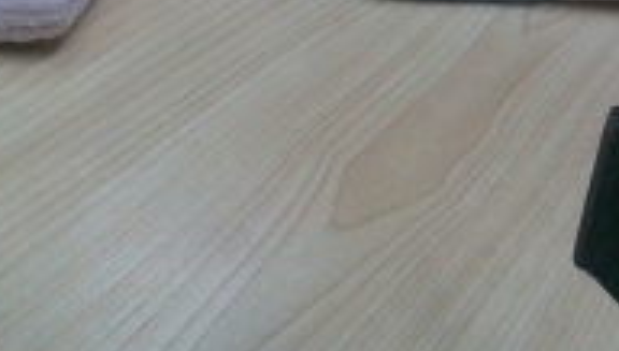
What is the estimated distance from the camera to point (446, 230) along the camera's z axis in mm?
185

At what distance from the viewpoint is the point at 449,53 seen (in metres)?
0.25

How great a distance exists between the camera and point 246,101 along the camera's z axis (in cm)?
21.4

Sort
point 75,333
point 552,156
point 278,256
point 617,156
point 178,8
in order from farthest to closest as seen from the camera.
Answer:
1. point 178,8
2. point 552,156
3. point 278,256
4. point 75,333
5. point 617,156

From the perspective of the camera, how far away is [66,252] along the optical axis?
0.527 feet

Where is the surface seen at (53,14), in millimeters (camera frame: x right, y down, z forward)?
(-83, -52, 214)

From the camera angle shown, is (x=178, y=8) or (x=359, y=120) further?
(x=178, y=8)

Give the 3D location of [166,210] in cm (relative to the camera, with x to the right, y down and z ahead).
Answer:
(-3.6, 0.9, 17.5)

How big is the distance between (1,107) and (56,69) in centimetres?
2.5

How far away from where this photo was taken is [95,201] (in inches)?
6.85

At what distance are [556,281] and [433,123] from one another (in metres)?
0.06

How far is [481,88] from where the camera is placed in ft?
0.77

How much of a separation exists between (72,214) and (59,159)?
2.1 cm

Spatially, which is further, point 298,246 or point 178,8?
point 178,8

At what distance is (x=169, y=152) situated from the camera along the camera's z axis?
0.19 metres

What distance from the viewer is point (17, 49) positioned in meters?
0.22

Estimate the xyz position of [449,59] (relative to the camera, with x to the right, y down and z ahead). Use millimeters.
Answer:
(46, -39, 245)

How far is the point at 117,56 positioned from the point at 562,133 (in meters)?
0.14

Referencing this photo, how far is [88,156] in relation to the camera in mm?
186

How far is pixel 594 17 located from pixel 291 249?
170mm

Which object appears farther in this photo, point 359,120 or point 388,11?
point 388,11

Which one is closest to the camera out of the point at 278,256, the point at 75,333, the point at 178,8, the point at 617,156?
the point at 617,156

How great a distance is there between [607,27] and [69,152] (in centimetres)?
19.9
